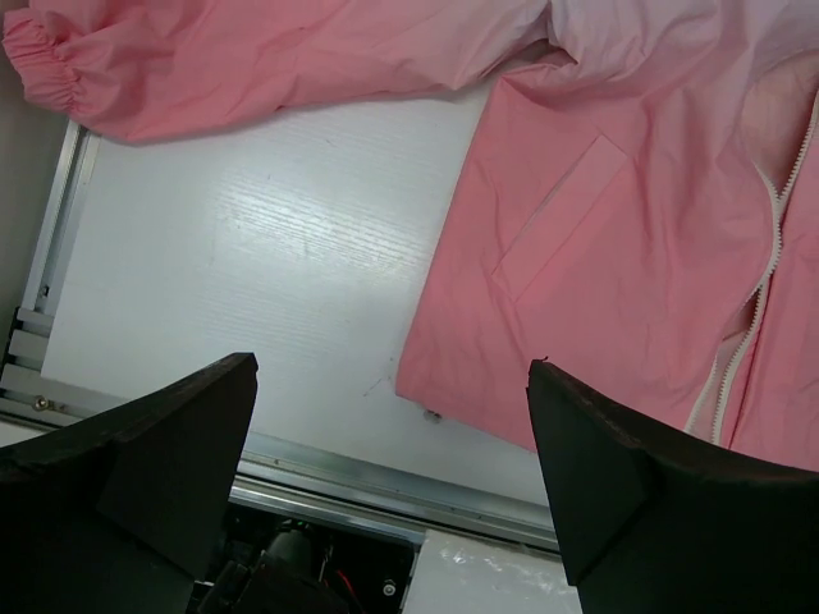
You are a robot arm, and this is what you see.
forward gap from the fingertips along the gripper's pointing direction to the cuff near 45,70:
26.1 cm
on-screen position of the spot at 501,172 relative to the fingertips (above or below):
above
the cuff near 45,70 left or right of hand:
left
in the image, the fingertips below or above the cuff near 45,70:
below
